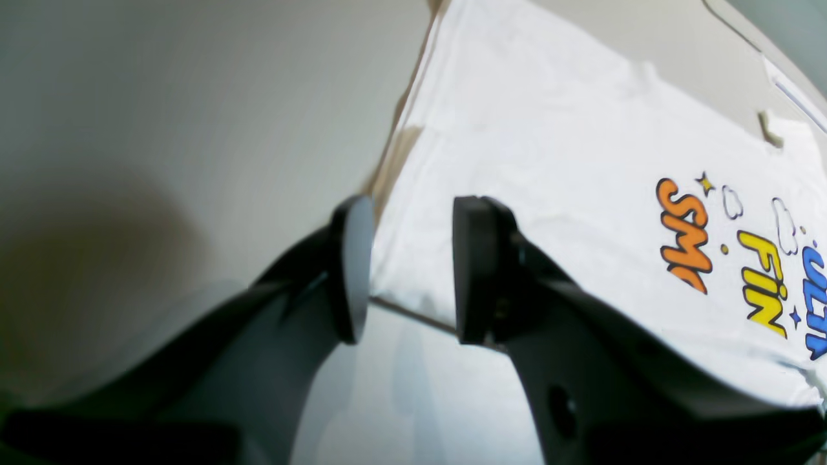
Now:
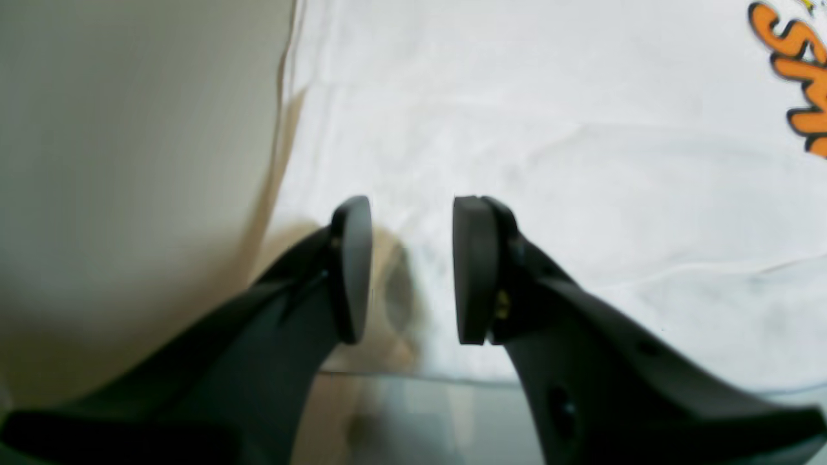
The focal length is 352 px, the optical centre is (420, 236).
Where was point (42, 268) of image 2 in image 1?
[194, 172]
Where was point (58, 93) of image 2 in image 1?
[238, 52]
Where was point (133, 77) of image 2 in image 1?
[299, 66]
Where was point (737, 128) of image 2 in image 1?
[639, 245]
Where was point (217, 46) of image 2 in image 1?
[362, 72]
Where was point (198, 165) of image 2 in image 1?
[331, 145]
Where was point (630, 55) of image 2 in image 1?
[596, 183]
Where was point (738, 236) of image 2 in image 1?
[627, 306]
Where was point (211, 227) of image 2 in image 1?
[330, 190]
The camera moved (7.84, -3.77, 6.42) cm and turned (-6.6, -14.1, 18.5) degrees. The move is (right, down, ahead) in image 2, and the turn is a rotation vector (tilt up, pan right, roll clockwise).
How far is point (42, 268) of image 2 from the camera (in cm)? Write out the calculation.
Match in image 1: (194, 172)
Lens distortion: too large to triangulate
Depth ~ 14.5 cm
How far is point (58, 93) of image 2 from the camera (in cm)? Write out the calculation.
Match in image 1: (238, 52)
Lens distortion: too large to triangulate
Depth ~ 16.1 cm
